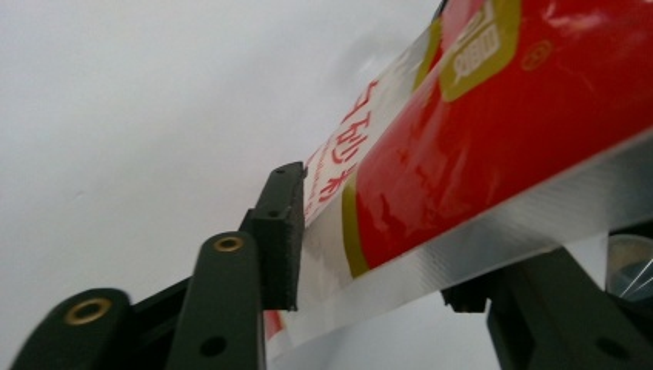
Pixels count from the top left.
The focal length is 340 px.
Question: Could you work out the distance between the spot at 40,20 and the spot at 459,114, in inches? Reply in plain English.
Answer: The straight-line distance between the spot at 40,20 and the spot at 459,114 is 12 in.

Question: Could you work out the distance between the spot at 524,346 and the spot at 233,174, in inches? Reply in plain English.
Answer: The straight-line distance between the spot at 524,346 and the spot at 233,174 is 8 in.

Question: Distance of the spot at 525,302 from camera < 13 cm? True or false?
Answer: true

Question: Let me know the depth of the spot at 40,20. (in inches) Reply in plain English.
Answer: In camera coordinates, the spot at 40,20 has a depth of 10 in.

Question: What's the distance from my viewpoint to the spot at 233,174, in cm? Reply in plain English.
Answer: The spot at 233,174 appears at a camera distance of 23 cm.

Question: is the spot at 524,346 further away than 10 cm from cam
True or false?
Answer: false

